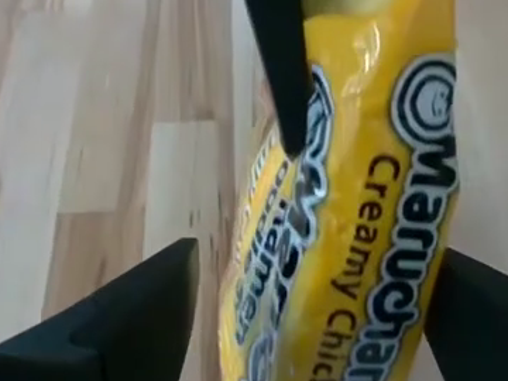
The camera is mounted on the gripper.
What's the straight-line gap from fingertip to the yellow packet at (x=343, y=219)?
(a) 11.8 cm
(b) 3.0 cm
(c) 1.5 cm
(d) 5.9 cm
(b) 3.0 cm
